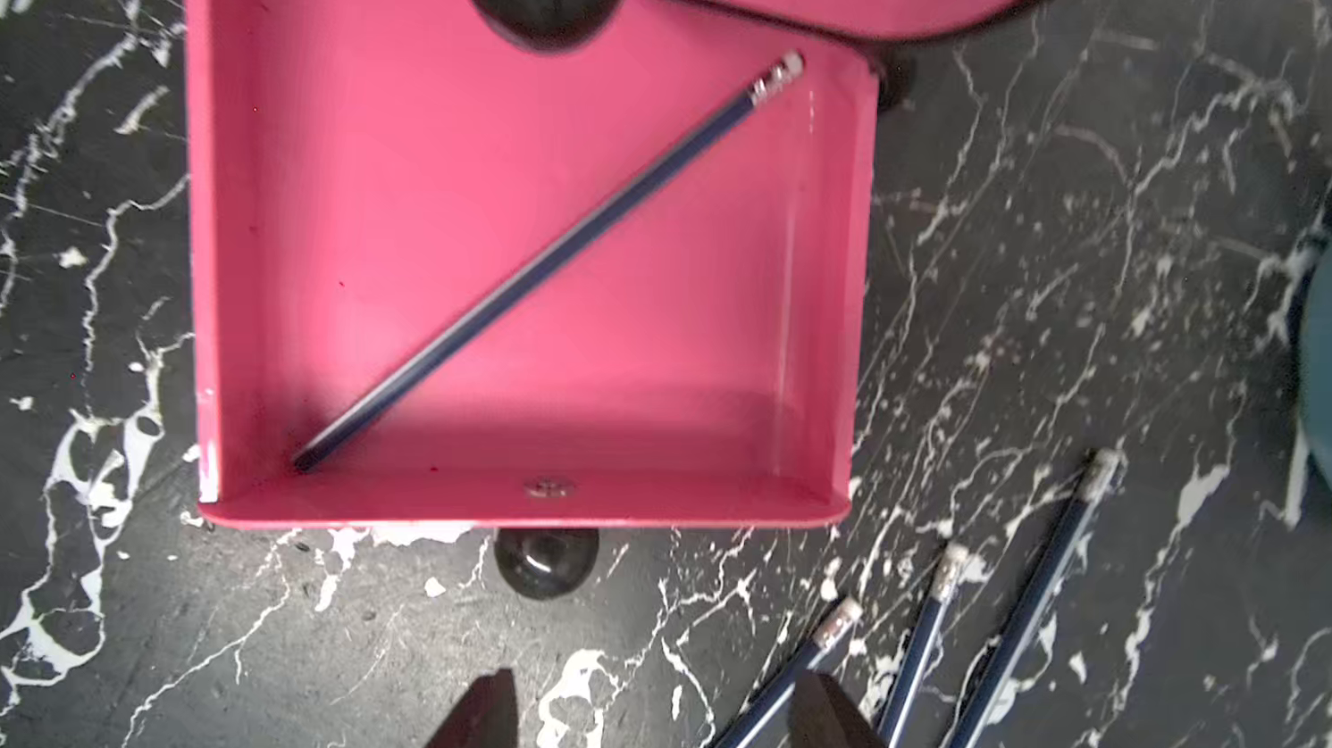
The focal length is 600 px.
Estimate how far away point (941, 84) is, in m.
0.213
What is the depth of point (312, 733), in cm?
19.3
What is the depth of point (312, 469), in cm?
17.8
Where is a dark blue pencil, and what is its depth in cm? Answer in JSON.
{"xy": [791, 67], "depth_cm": 19.2}
